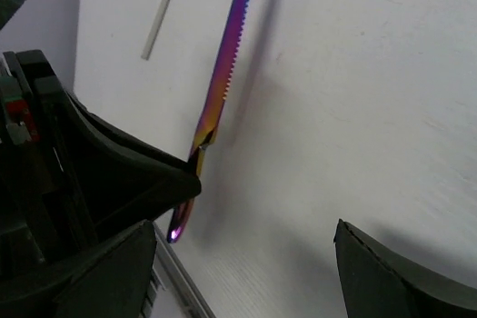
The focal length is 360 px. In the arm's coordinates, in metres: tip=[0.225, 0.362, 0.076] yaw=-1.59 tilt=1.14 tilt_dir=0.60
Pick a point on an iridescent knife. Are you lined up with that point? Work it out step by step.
Iridescent knife: pixel (206, 131)
Going straight down, the gripper lands at: (337, 219)
Offset right in the picture ≈ -0.085 m
Offset up in the picture ≈ 0.050 m
Picture right, in the arm's axes = (cos(yaw), sin(yaw)) = (cos(-1.59), sin(-1.59)) = (-0.019, -1.000)
Picture up, in the arm's axes = (-sin(yaw), cos(yaw)) = (1.000, -0.019)
Move = offset right · picture right + offset up · picture up = -0.085 · (-0.019, -1.000) + 0.050 · (1.000, -0.019) = (0.052, 0.084) m
Goal = tip + move = (0.225, 0.362) + (0.052, 0.084) = (0.277, 0.446) m
Distance to move = √(0.052² + 0.084²) = 0.099 m
Lined up (within 0.02 m)? 0.099 ≥ 0.02, so no
